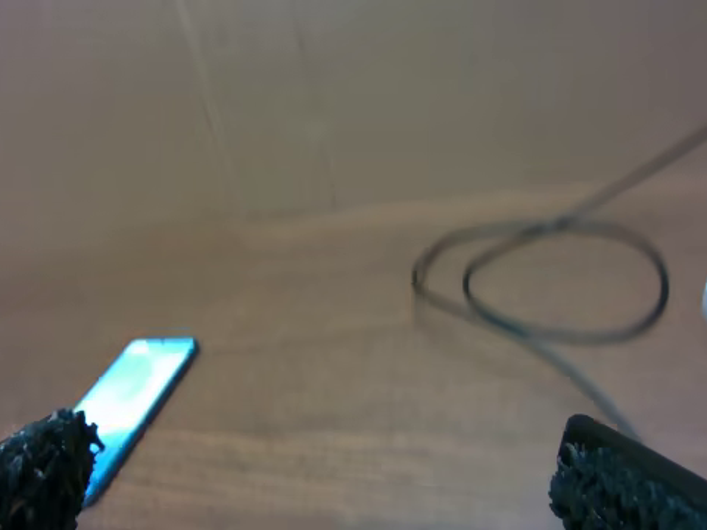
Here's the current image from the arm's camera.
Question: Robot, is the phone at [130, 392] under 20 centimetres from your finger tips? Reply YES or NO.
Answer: NO

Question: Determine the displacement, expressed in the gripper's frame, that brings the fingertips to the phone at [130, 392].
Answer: left 16.2 centimetres / down 18.3 centimetres / forward 23.2 centimetres

